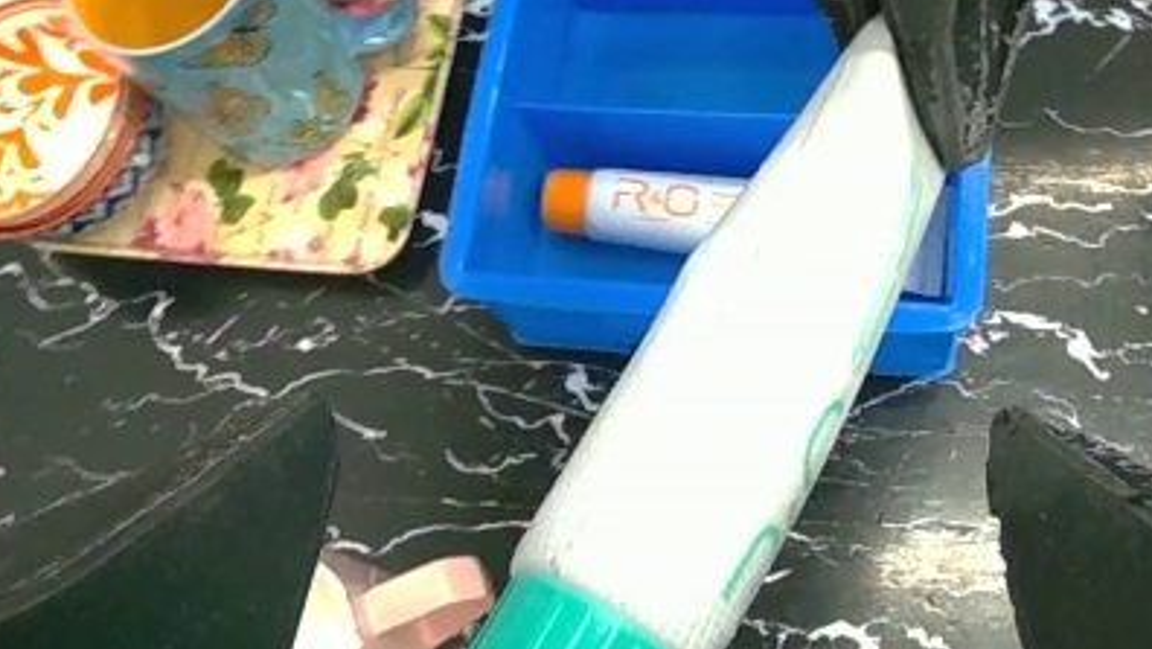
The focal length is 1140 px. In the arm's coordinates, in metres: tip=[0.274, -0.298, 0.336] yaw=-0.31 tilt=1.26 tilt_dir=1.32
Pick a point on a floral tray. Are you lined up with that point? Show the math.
Floral tray: pixel (333, 210)
Spot straight below the gripper: (656, 434)
Offset right in the picture ≈ -0.218 m
Offset up in the picture ≈ 0.197 m
Picture right, in the arm's axes = (cos(yaw), sin(yaw)) = (cos(-0.31), sin(-0.31)) = (0.952, -0.305)
Picture up, in the arm's axes = (-sin(yaw), cos(yaw)) = (0.305, 0.952)
Move = offset right × picture right + offset up × picture up = -0.218 × (0.952, -0.305) + 0.197 × (0.305, 0.952) = (-0.147, 0.254) m
Target = tip + move = (0.274, -0.298) + (-0.147, 0.254) = (0.127, -0.044) m
Distance to move = √((-0.147)² + 0.254²) = 0.293 m
Lined up (within 0.02 m)? 0.293 ≥ 0.02, so no
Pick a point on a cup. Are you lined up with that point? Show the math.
Cup: pixel (146, 7)
Spot straight below the gripper: (656, 434)
Offset right in the picture ≈ -0.278 m
Offset up in the picture ≈ 0.264 m
Picture right, in the arm's axes = (cos(yaw), sin(yaw)) = (cos(-0.31), sin(-0.31)) = (0.952, -0.305)
Picture up, in the arm's axes = (-sin(yaw), cos(yaw)) = (0.305, 0.952)
Move = offset right × picture right + offset up × picture up = -0.278 × (0.952, -0.305) + 0.264 × (0.305, 0.952) = (-0.184, 0.336) m
Target = tip + move = (0.274, -0.298) + (-0.184, 0.336) = (0.090, 0.038) m
Distance to move = √((-0.184)² + 0.336²) = 0.383 m
Lined up (within 0.02 m)? 0.383 ≥ 0.02, so no
